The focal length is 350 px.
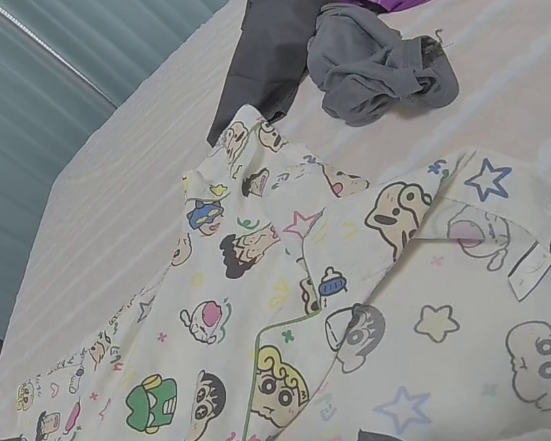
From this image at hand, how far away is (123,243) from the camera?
0.467 meters

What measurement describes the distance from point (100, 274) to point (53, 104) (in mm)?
1212

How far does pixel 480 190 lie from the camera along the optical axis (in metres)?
0.192

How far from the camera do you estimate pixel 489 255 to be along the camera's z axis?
0.624ft

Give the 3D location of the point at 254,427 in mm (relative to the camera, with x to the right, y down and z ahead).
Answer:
(-7, 116, 179)

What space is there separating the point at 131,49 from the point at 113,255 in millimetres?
1168

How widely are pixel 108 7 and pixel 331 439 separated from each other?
1539mm

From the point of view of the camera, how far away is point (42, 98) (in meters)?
1.241

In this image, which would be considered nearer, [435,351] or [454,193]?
[435,351]

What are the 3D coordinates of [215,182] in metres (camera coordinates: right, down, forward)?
(-0.064, -0.043, 0.382)

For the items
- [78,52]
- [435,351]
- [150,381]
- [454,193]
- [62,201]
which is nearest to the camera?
[435,351]

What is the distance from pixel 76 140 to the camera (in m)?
1.389

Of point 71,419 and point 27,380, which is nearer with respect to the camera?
point 71,419

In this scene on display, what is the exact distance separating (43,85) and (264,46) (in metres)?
1.292

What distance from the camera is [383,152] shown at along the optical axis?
288mm

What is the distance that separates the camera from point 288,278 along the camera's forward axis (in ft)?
0.850

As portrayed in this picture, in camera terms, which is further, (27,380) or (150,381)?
(27,380)

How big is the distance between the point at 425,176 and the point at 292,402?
15.0 centimetres

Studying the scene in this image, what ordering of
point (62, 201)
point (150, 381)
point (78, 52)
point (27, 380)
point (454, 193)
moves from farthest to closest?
1. point (78, 52)
2. point (62, 201)
3. point (27, 380)
4. point (150, 381)
5. point (454, 193)

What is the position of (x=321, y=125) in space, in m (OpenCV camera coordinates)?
(0.048, -0.095, 0.358)

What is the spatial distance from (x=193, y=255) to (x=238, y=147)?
0.128 meters

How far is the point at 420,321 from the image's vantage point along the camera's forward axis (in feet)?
0.616

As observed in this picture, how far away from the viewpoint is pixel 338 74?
309 millimetres
